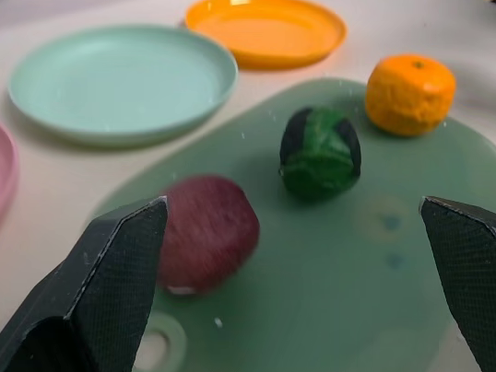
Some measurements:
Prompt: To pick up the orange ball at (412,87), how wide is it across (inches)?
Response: roughly 2.6 inches

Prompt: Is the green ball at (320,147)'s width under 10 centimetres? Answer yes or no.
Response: yes

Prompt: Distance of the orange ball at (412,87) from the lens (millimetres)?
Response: Roughly 273 millimetres from the viewpoint.

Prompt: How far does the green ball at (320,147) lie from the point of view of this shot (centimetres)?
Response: Estimated at 21.1 centimetres.

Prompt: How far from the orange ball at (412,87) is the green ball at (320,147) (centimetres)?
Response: Close to 11.3 centimetres.

